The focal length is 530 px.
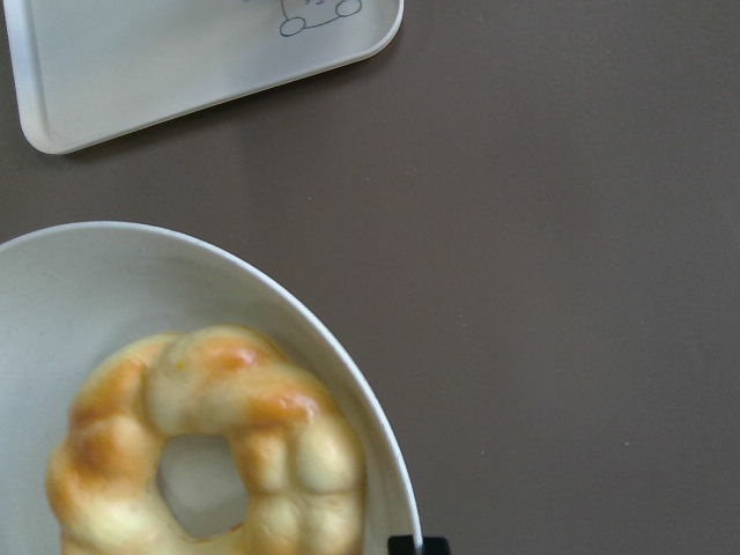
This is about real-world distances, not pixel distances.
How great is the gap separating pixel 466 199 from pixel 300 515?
23.0 cm

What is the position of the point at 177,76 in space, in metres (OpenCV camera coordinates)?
(-0.140, -0.144, 0.386)

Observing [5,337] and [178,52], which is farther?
[178,52]

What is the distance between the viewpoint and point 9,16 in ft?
1.40

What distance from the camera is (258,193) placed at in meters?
0.37

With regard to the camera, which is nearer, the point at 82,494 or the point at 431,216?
the point at 82,494

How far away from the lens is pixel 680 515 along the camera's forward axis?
11.77 inches

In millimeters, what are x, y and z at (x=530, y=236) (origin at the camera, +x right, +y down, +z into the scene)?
(96, -24, 325)

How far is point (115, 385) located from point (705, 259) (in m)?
0.30

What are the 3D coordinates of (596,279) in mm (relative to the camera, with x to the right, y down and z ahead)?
(132, 2, 315)

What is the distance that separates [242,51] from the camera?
0.37 metres

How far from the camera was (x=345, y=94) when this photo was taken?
357mm

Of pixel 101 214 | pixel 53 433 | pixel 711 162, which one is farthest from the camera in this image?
pixel 101 214

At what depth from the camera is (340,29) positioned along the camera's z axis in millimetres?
356

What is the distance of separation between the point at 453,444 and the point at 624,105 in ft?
0.75

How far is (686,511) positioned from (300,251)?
277 mm

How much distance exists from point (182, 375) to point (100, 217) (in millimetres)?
288

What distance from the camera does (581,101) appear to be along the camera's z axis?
0.32 meters

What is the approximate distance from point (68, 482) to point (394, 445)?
10.4 centimetres

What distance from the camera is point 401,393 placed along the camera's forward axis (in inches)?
13.38

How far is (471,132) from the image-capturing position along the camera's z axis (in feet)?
1.10

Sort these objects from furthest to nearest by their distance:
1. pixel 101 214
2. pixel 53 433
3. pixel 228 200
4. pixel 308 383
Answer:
1. pixel 101 214
2. pixel 228 200
3. pixel 53 433
4. pixel 308 383

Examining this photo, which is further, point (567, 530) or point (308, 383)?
point (567, 530)
